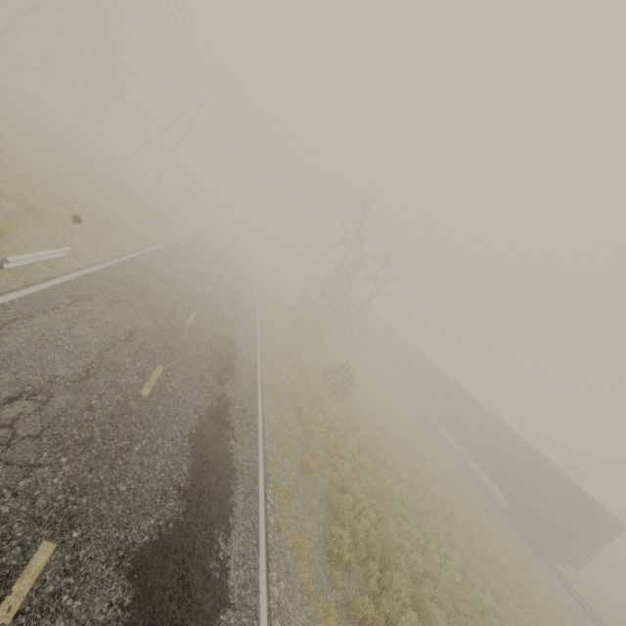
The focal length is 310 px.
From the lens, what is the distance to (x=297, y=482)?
30.9ft

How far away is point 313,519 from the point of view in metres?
8.48

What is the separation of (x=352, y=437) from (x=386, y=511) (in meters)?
3.36

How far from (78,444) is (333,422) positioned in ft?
35.4

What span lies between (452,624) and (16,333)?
44.0 feet

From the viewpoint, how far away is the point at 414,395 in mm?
34625

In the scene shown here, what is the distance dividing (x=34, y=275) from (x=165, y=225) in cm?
1689

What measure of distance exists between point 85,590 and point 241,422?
560 centimetres

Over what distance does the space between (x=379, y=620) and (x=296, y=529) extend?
2476mm

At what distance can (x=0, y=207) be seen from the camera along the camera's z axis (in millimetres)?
9500

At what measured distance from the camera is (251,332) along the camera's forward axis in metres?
17.3

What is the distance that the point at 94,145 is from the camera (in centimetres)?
2969

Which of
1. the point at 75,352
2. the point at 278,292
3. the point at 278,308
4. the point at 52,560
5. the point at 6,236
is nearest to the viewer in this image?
the point at 52,560

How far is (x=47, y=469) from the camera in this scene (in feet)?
15.7

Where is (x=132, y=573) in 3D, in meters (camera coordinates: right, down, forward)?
(-2.58, 3.72, 4.47)

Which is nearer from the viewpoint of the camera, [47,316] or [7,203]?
[47,316]

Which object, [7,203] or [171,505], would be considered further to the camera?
[7,203]

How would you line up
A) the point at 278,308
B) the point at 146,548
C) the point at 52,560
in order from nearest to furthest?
the point at 52,560 → the point at 146,548 → the point at 278,308

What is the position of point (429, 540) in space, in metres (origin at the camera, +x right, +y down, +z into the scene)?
(4.40, 8.57, 11.79)

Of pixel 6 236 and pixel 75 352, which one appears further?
pixel 6 236

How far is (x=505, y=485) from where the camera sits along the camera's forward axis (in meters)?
22.4

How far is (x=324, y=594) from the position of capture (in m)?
6.82

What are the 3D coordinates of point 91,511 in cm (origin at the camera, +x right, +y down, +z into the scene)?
(-335, 300, 473)
